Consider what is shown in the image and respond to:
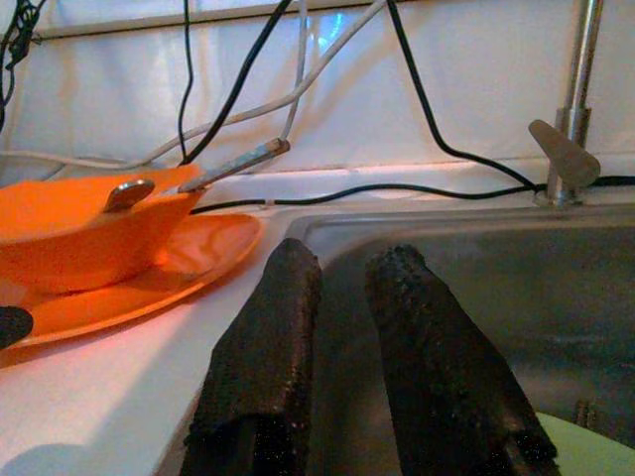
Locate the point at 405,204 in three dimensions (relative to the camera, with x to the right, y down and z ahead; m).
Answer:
(0.091, -0.029, 0.413)

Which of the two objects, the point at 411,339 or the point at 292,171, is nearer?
the point at 411,339

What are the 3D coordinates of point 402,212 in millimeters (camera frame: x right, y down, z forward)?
(80, -19, 375)

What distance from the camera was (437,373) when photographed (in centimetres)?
6.3

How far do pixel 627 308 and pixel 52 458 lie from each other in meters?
0.432

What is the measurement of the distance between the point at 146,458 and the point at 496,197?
38.4 centimetres

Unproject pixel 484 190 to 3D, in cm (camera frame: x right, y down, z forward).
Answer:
(17.4, -4.4, 41.0)

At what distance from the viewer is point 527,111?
15.60 inches

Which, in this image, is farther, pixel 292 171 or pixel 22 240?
pixel 292 171

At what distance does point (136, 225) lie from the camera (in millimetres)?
229

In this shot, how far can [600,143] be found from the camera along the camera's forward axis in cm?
41.3

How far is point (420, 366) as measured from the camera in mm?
68

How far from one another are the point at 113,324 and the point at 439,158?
1.131 feet

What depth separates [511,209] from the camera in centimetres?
36.6

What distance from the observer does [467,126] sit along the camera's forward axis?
408mm

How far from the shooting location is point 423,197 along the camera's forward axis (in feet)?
1.375

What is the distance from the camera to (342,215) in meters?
0.381

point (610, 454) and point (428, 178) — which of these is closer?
point (610, 454)

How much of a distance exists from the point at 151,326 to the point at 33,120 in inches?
15.04

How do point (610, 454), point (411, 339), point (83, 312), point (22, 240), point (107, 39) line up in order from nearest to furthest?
point (411, 339), point (22, 240), point (83, 312), point (610, 454), point (107, 39)

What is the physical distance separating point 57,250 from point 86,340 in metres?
0.052

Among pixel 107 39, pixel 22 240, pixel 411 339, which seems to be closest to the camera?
pixel 411 339

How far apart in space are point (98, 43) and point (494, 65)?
0.411 m
